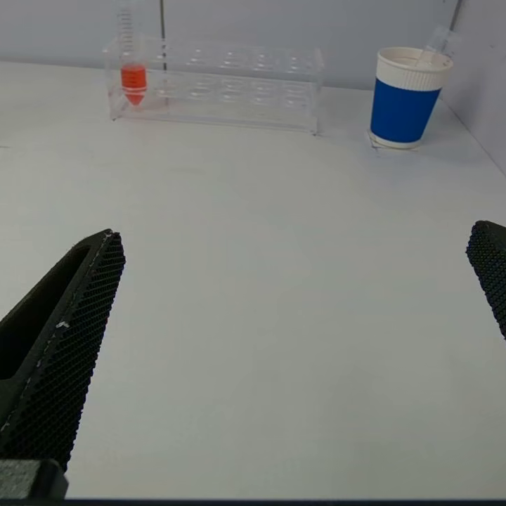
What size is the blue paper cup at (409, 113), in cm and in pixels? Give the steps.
Real size ~ 11.0 cm
Edges: (406, 148), (416, 49)
Apparent size = sqrt((416 - 406)**2 + (148 - 49)**2) = 100 px
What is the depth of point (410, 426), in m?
0.240
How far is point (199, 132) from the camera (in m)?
0.506
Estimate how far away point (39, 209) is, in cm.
37.1
